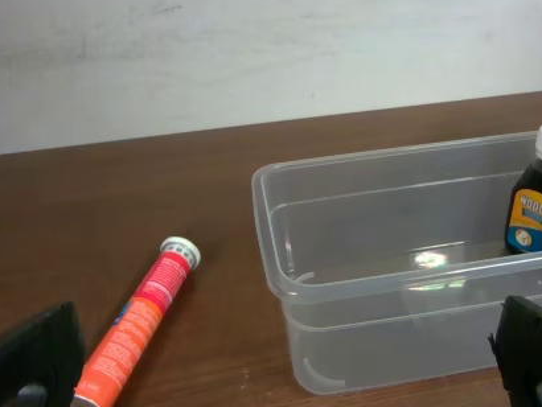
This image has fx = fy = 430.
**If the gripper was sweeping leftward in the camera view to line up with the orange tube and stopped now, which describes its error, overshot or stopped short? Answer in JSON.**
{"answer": "stopped short"}

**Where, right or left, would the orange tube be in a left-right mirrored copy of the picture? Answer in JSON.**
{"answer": "right"}

